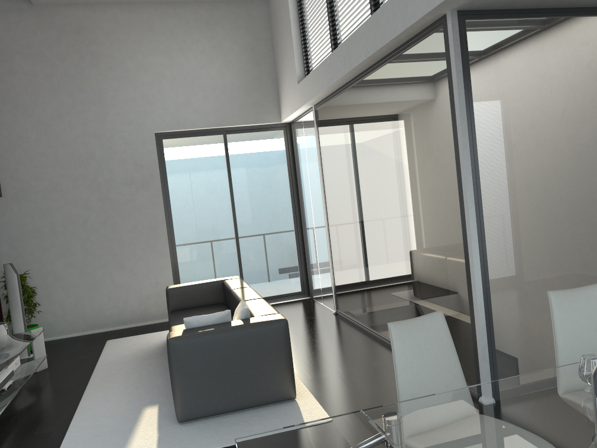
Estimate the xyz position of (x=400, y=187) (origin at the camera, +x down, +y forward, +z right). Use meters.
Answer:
(-0.32, 4.56, 0.89)

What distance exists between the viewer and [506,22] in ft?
11.9

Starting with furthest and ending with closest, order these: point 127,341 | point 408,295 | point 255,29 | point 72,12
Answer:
1. point 255,29
2. point 72,12
3. point 127,341
4. point 408,295

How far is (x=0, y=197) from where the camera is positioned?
274 inches

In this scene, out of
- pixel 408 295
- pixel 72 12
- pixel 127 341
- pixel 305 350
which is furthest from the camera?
pixel 72 12

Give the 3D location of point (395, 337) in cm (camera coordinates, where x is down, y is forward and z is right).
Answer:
(52, 239, 44)

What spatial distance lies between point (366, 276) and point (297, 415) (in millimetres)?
2139

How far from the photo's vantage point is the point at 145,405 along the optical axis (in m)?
4.34

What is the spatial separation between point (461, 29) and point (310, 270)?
4898 millimetres

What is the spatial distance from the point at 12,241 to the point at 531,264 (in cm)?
639

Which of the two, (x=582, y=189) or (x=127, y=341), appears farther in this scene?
(x=127, y=341)

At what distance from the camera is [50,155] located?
279 inches

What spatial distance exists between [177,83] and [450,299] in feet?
17.1

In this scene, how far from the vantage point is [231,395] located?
12.9ft

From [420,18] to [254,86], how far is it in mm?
4470

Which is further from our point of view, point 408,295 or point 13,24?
point 13,24

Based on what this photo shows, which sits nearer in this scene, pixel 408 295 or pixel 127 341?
pixel 408 295

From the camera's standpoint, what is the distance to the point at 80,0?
702 cm

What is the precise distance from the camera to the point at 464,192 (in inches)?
142

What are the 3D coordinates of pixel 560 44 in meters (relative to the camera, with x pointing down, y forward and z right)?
(-1.27, 3.72, 1.86)

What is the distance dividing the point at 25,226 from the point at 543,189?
635 centimetres

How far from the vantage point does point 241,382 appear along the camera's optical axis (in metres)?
3.94

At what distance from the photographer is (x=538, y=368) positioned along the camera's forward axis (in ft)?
12.3
